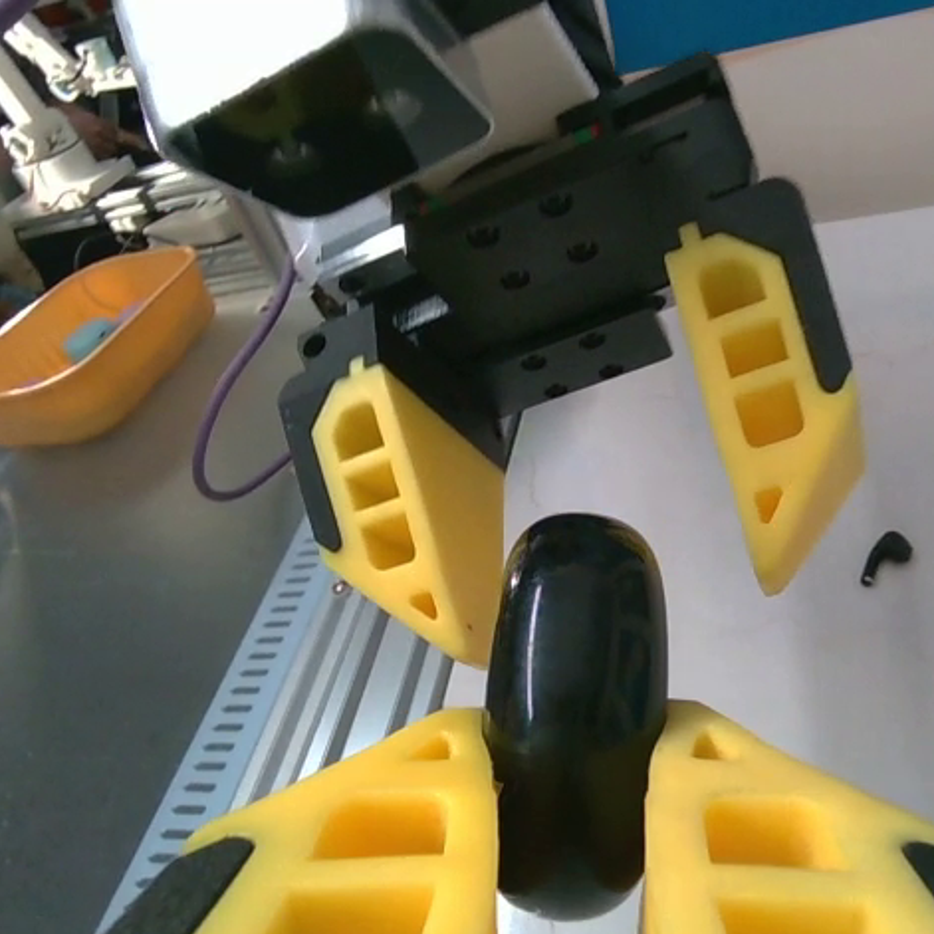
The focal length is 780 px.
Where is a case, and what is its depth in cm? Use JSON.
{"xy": [574, 655], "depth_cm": 8.1}
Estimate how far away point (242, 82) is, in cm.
10.1
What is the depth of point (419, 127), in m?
0.121
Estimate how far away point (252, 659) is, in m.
0.434
